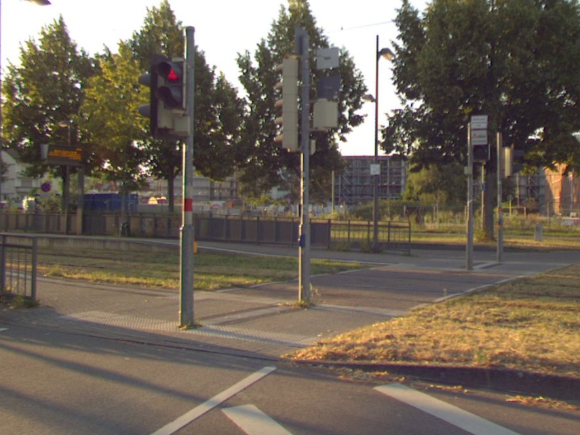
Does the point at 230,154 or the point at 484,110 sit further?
the point at 230,154

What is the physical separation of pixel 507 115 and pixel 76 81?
2936 centimetres

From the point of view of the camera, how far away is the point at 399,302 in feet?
33.9

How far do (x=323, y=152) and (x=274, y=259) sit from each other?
1759 centimetres

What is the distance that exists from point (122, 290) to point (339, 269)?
5.51m

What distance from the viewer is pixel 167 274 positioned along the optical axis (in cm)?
1505

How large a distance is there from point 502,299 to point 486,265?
694 centimetres

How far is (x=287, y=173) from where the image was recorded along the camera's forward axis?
36232mm

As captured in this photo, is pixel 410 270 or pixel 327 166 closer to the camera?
pixel 410 270

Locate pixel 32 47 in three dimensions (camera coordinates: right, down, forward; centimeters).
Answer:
(-1671, -1080, 4513)

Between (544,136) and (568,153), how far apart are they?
1.82 meters

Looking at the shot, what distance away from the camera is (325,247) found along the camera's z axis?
842 inches

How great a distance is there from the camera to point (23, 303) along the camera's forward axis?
9590 mm

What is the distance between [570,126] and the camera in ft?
88.8

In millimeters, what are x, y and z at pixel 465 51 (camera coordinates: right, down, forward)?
(7165, -6596, 27003)

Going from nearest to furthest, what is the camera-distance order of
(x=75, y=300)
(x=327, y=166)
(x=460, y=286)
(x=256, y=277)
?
1. (x=75, y=300)
2. (x=460, y=286)
3. (x=256, y=277)
4. (x=327, y=166)

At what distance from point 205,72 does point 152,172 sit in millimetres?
6775

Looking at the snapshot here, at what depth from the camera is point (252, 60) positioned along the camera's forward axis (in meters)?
34.2

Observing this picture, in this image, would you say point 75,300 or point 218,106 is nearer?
point 75,300

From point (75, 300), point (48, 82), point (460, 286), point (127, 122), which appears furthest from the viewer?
point (48, 82)

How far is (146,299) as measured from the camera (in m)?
10.5

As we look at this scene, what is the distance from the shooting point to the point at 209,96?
38601 millimetres

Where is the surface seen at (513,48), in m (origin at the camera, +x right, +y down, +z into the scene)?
(9.19, -6.75, 27.03)
